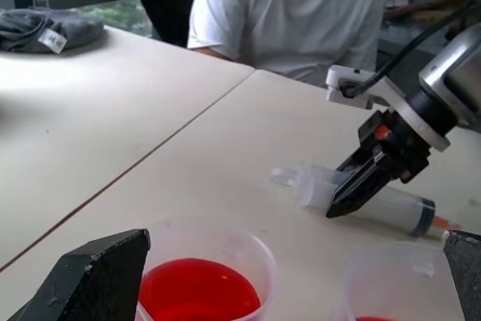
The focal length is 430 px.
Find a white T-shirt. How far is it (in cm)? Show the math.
Position in the image: (274, 16)
Edge pixels: (190, 18), (381, 18)
Apparent size = 381 - 190 = 191 px
True size: about 46.3 cm
Distance = focal length * true size / apparent size = 430 * 46.3 / 191 = 104.2 cm
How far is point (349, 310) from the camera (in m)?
0.177
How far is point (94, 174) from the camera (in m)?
0.403
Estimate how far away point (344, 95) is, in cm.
38.7
